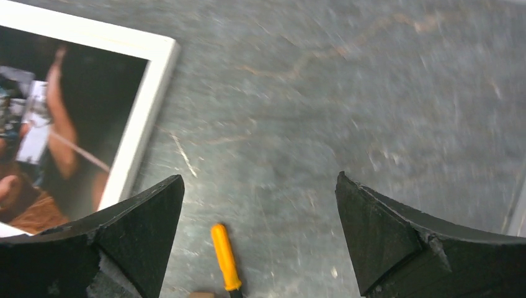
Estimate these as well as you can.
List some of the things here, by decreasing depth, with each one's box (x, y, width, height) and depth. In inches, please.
- white picture frame: [0, 0, 180, 237], 13.9 in
- orange screwdriver: [211, 224, 32, 74], 12.2 in

